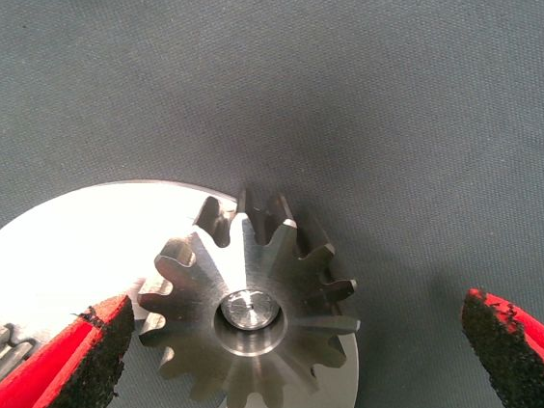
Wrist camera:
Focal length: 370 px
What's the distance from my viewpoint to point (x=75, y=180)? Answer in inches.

4.4 inches.

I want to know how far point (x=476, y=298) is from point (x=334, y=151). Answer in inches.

2.2 inches.

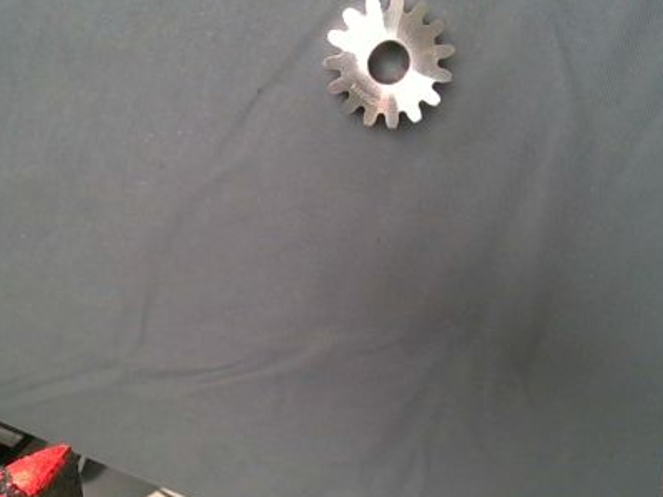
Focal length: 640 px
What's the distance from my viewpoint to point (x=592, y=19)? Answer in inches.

11.0 inches.

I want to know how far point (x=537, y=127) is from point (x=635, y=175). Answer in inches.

2.1 inches.

